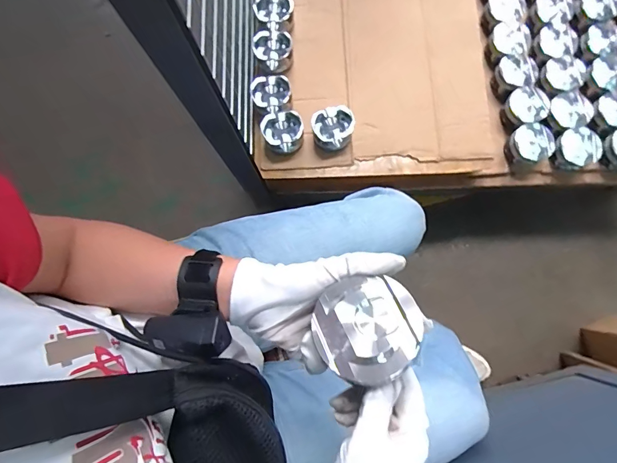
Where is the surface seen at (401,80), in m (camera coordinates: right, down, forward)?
(0.214, -0.348, 0.884)

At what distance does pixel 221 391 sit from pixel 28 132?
1.053 meters

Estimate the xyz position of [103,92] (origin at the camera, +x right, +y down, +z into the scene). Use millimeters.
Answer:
(-447, -304, 837)

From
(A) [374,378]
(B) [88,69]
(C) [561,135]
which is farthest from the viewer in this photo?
(C) [561,135]

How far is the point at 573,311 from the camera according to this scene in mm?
1005

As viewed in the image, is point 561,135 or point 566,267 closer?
point 561,135

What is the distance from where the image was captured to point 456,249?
3.491 ft

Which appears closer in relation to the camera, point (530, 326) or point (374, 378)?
point (374, 378)

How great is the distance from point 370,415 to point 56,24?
713 mm

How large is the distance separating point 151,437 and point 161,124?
0.932 meters

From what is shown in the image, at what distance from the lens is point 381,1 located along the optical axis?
3.051 feet

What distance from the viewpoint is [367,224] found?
0.544 metres

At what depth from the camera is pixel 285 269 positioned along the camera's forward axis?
0.339 m

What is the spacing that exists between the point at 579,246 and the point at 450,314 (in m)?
0.382

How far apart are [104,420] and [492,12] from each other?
43.16 inches

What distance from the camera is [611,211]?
99.8cm

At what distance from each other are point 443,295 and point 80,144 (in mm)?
1095

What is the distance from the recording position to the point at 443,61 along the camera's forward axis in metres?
0.873

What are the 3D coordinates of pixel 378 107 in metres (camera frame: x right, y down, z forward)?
(0.158, -0.281, 0.866)

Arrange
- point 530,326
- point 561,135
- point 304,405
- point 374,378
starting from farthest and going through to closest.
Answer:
1. point 530,326
2. point 561,135
3. point 304,405
4. point 374,378

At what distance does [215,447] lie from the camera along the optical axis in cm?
27.9

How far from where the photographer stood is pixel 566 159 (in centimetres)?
82.3
